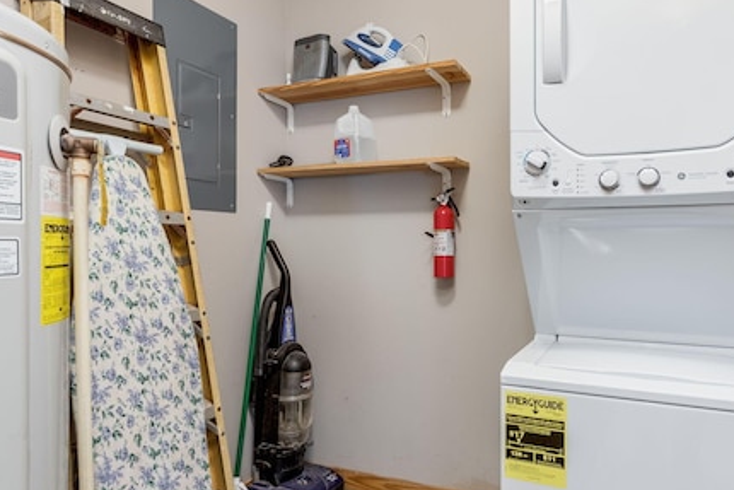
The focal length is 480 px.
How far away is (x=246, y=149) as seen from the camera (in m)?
2.31

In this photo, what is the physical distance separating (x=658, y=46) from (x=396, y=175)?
1.34 m

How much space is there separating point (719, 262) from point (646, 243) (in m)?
0.17

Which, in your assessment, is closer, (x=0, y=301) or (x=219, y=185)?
(x=0, y=301)

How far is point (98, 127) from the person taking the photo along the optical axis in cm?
170

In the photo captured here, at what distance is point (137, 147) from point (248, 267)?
920 mm

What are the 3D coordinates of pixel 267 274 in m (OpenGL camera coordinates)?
(-0.47, -0.14, -2.45)

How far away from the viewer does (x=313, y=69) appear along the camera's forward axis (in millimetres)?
2287

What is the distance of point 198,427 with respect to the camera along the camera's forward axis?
1.54 m

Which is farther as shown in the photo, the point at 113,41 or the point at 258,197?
the point at 258,197

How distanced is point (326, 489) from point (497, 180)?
157 cm

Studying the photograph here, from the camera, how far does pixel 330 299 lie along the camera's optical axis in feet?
7.83

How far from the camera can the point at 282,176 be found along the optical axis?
7.90 ft

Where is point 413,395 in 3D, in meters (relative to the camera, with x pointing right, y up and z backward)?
(0.23, -0.69, -2.20)

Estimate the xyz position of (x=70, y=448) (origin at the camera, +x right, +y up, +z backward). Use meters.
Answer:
(-0.72, -0.50, -1.30)

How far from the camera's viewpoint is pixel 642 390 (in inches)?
34.8

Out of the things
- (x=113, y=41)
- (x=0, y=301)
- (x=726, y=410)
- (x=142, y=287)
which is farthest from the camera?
(x=113, y=41)

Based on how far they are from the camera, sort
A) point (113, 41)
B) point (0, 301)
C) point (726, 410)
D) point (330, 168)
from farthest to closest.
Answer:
1. point (330, 168)
2. point (113, 41)
3. point (0, 301)
4. point (726, 410)

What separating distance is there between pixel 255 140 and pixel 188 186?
0.46 metres

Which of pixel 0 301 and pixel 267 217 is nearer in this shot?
pixel 0 301

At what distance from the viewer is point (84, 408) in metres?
1.18

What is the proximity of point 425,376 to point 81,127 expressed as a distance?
160 centimetres

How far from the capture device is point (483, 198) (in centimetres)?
203
